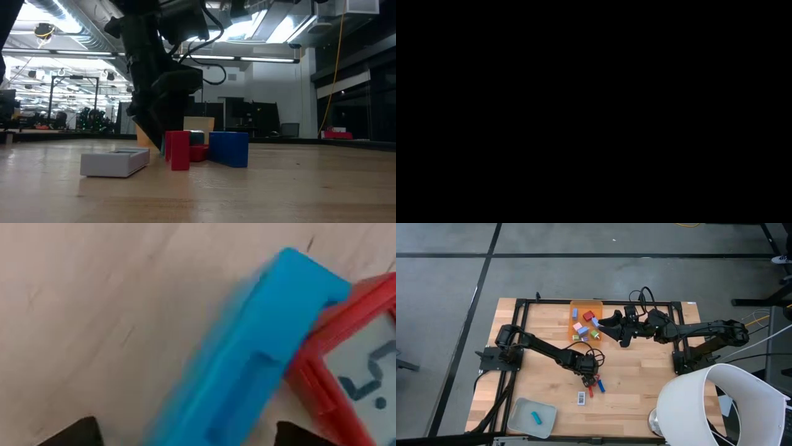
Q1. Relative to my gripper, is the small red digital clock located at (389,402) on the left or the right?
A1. Right.

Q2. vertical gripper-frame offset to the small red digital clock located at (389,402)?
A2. Up 1.4 centimetres.

